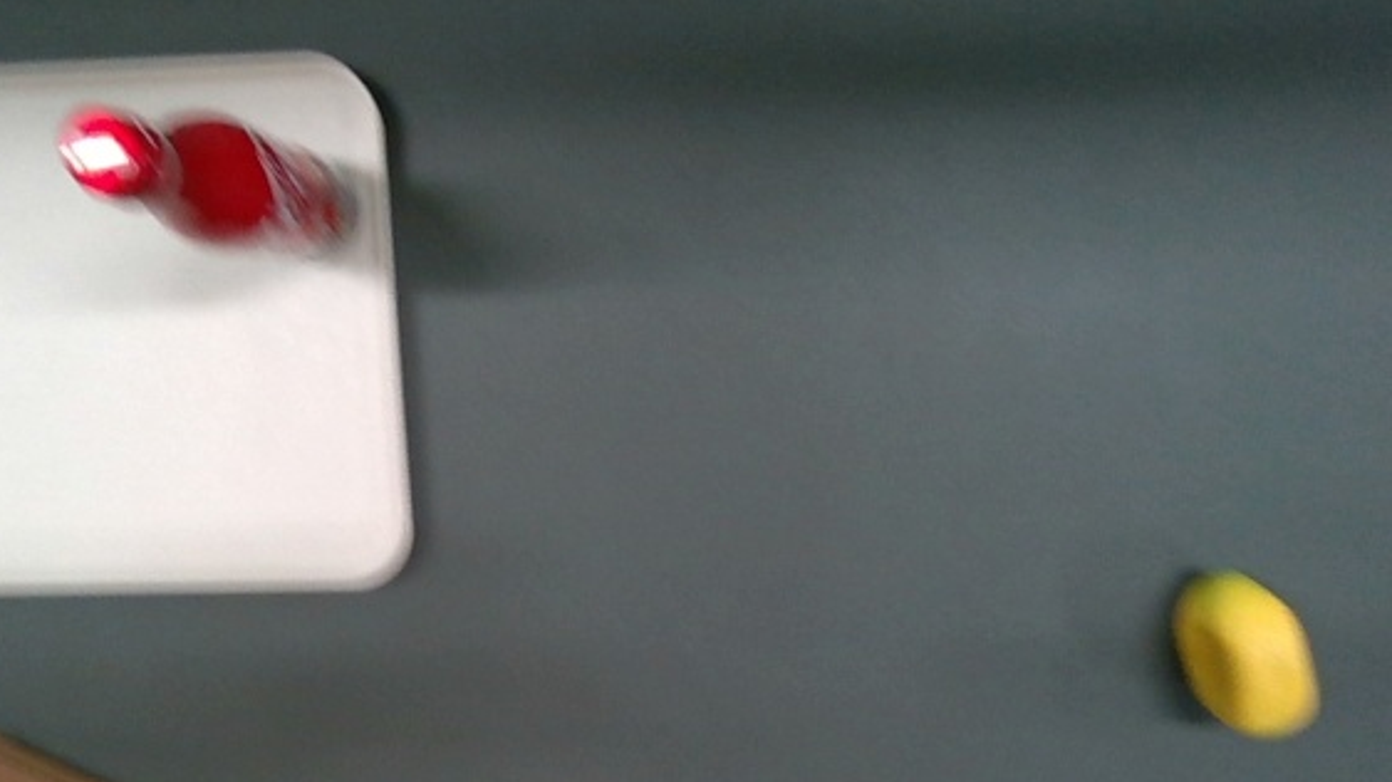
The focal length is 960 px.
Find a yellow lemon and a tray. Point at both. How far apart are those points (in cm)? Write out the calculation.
Yellow lemon: pixel (1244, 654), depth ~ 46.2 cm
Tray: pixel (58, 412), depth ~ 49.7 cm
Gap in the image plane ~ 61.2 cm
Depth gap = 49.7 - 46.2 = 3.5 cm
Straight-line distance = sqrt(gap in the image plane**2 + depth gap**2) = sqrt(61.2**2 + 3.5**2) = 61.3 cm
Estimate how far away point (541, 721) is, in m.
0.528
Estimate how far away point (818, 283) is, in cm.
47.8
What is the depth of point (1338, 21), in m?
0.450
